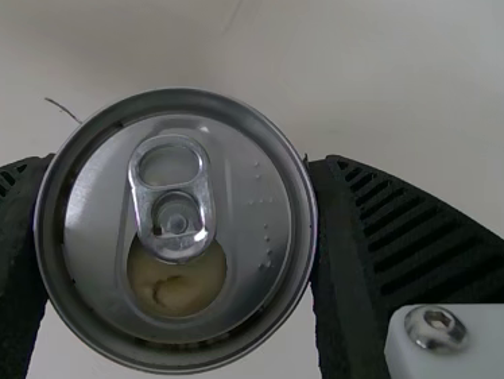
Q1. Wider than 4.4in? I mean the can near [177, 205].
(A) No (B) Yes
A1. A

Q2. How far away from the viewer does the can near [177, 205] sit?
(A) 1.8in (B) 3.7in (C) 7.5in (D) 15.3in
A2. B

